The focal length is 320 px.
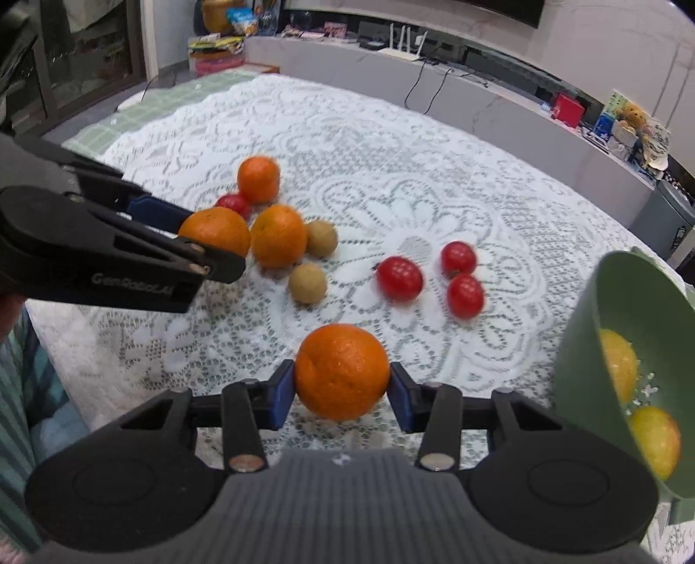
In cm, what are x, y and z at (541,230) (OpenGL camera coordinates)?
(22.7, 7.1, -31.9)

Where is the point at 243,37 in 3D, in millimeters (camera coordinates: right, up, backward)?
(-624, 1608, -1521)

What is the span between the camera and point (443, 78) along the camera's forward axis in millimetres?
1206

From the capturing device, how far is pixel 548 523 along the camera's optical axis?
0.111 feet

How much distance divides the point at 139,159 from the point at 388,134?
33.3 centimetres

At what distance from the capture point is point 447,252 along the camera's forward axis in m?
0.24

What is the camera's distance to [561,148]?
43.42 inches

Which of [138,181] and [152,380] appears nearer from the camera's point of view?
[152,380]

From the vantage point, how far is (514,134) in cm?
120.5

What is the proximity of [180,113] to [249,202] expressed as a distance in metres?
0.32

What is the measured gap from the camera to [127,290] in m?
0.09

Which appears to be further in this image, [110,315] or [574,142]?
[574,142]

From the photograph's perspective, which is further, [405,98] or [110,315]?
[405,98]

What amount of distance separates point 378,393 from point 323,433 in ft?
0.21

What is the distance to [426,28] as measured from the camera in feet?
4.07

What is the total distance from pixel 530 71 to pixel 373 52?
0.81 m

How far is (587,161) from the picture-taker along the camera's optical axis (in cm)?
105.8

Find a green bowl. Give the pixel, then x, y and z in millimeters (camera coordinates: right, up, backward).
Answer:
(578,347), at (140, -33, -155)
